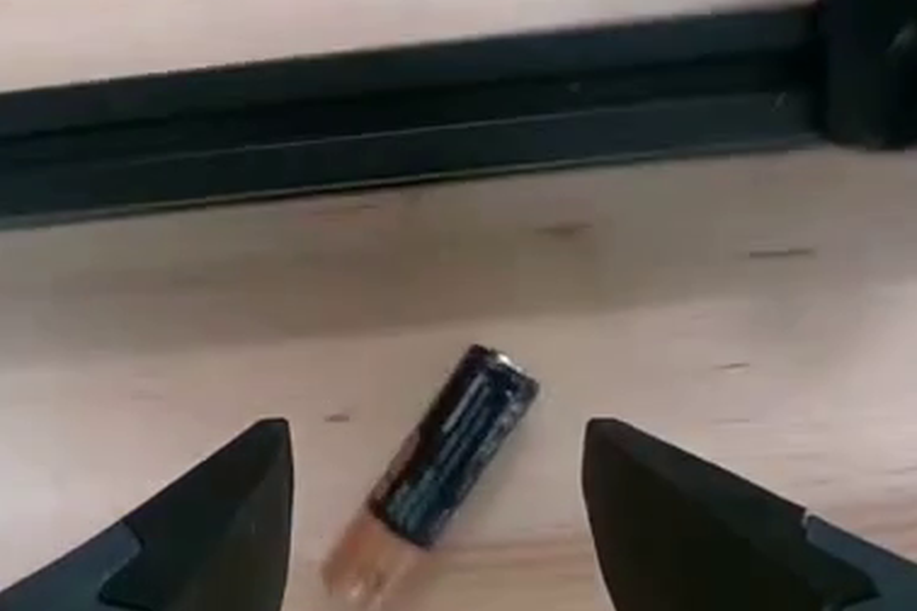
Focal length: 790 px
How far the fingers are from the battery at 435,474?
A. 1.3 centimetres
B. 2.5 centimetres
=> B. 2.5 centimetres
